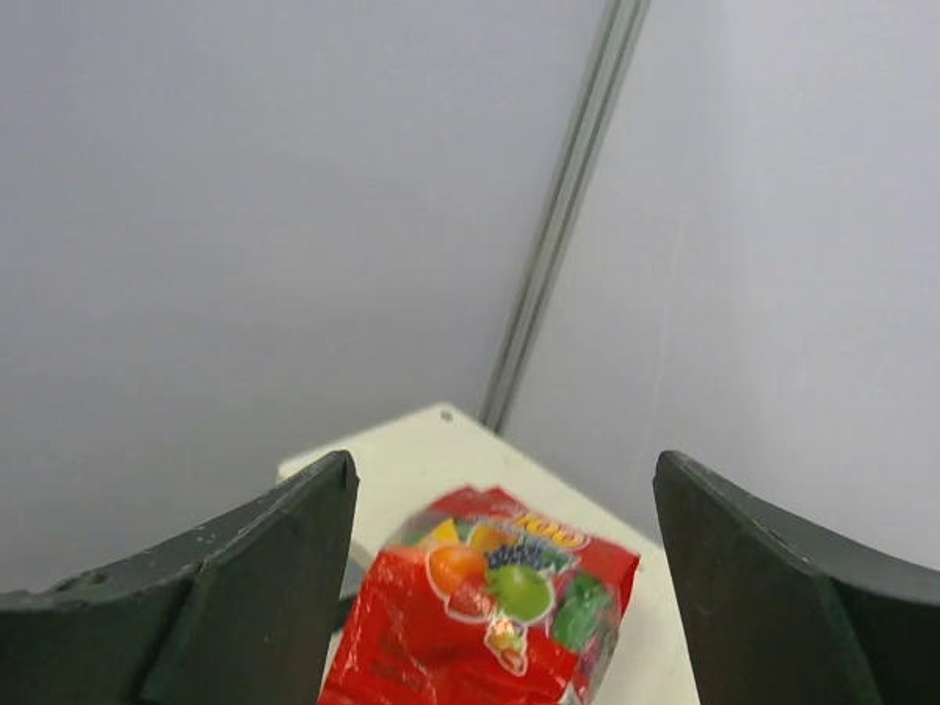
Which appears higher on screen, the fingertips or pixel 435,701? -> The fingertips
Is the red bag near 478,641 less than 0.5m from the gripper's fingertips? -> Yep
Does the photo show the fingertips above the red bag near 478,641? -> Yep
